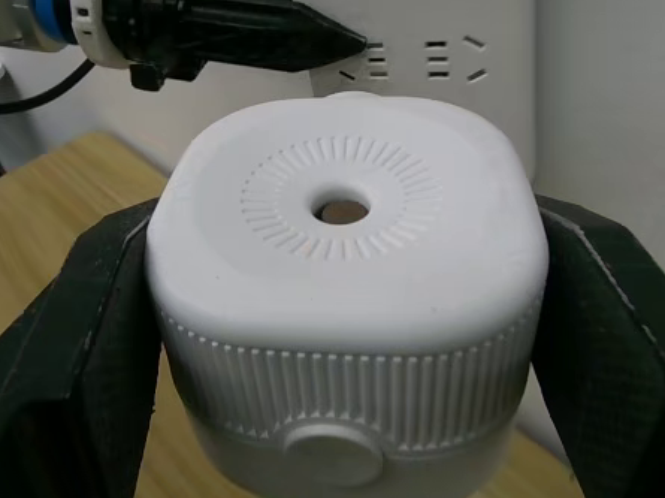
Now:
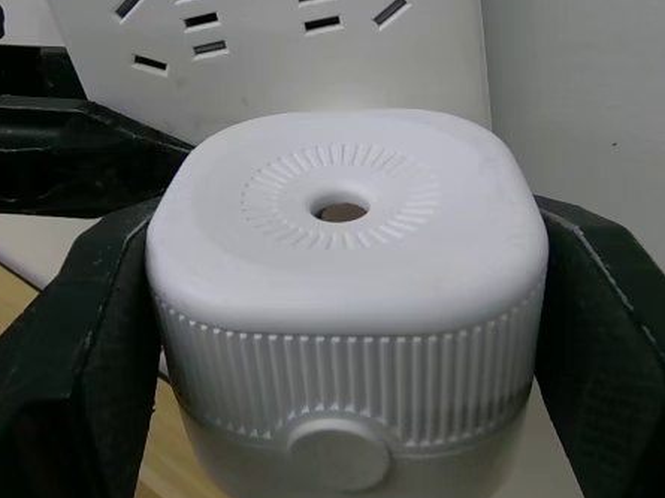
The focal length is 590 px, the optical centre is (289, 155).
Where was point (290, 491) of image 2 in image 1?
moved
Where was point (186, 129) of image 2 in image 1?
[339, 15]
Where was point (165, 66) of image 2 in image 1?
out of view
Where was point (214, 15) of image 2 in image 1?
out of view
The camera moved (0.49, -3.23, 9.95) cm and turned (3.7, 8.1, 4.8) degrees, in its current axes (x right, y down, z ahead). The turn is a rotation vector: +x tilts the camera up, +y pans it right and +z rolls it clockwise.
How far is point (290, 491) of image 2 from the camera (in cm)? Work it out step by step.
In image 1: it moved, so can't triangulate
Estimated depth: about 7.6 cm
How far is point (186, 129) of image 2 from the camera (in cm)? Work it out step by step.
In image 1: (339, 15)
Lens distortion: small
With the camera's turn undone = (339, 15) rotated by (-3.7, -8.1, -4.8) degrees = (245, 55)
Shift in y = 55 - 129 = -74 px
Pixels from centre = 55 - 155 = -100 px
Depth = (focal length * move down - pixels from centre * move ahead) / shift = (590 * (-3.23) - (-100) * 9.95) / (-74) = (-1905.7 - (-995)) / (-74) = -910.7 / (-74) = 12.3 cm
